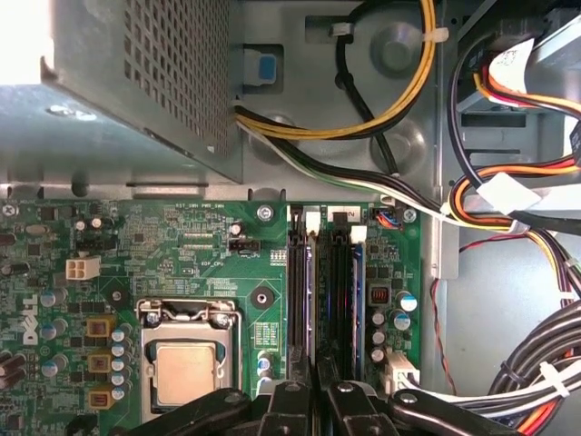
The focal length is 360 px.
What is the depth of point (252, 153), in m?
0.19
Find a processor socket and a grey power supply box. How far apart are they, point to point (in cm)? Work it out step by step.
Processor socket: at (186, 372), depth ≈ 17.9 cm
Grey power supply box: at (136, 82), depth ≈ 6.5 cm
Difference in the image plane ≈ 10.3 cm
Depth difference = 17.9 - 6.5 = 11.4 cm
Straight-line distance = √(difference in the image plane² + depth difference²) = √(10.3² + 11.4²) = 15.4 cm
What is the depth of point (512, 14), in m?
0.14
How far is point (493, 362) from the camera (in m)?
0.20
